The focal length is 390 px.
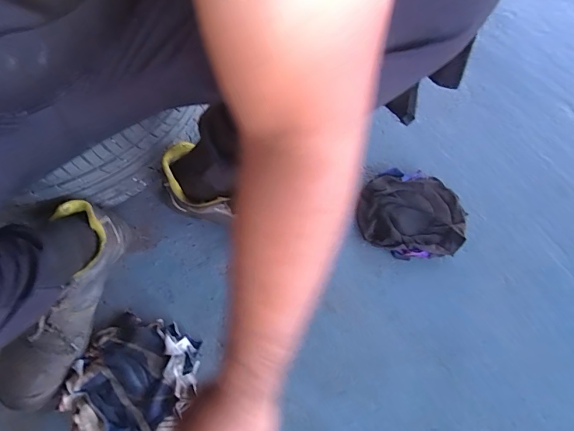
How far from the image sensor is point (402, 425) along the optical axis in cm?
54.6

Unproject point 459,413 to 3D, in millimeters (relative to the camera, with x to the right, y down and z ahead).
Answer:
(229, 266, 560)

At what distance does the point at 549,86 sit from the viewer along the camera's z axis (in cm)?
80.6

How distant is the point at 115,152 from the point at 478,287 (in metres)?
0.571

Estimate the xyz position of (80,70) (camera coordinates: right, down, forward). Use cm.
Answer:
(-15.0, -10.5, 27.1)

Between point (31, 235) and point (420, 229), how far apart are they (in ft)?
1.800

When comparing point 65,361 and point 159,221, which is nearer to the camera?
point 65,361

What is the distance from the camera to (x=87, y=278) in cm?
49.4

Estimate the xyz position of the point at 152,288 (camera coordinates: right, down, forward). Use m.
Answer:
(-0.210, 0.113, 0.590)

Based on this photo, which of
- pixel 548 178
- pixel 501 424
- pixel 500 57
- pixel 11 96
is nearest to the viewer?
pixel 11 96

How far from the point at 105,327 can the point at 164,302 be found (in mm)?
90

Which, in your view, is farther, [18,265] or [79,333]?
[79,333]

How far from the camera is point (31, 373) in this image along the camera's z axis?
474 mm

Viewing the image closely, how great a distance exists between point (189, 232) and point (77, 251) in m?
0.183

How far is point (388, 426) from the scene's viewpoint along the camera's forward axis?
21.43 inches

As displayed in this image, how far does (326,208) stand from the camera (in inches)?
10.21

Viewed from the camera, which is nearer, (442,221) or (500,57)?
(442,221)

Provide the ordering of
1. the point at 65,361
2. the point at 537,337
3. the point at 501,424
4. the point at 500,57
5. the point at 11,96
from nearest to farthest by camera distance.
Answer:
the point at 11,96 → the point at 65,361 → the point at 501,424 → the point at 537,337 → the point at 500,57

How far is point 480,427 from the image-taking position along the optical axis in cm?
55.7

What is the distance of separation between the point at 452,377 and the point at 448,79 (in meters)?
0.411

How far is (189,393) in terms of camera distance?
0.531m

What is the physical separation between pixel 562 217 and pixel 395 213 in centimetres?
28.1

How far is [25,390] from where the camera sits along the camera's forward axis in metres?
0.467
